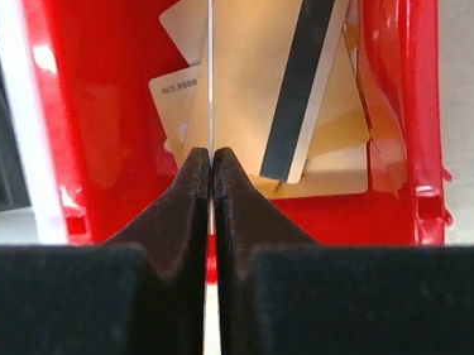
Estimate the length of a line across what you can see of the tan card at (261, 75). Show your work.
Physical size ≈ 4.7 cm
Edges: (215, 65), (324, 89)
Size in the image = √((324 − 215)² + (89 − 65)²) = 112 px
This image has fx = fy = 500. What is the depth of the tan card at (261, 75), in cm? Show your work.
Distance from the camera = focal length × physical size / size in the image = 500 × 4.7 / 112 = 21.0 cm
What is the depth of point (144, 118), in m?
0.219
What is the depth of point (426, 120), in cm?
14.4
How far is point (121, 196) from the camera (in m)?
0.191
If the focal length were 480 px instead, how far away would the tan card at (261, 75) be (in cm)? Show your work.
Distance from the camera = focal length × physical size / size in the image = 480 × 4.7 / 112 = 20.1 cm
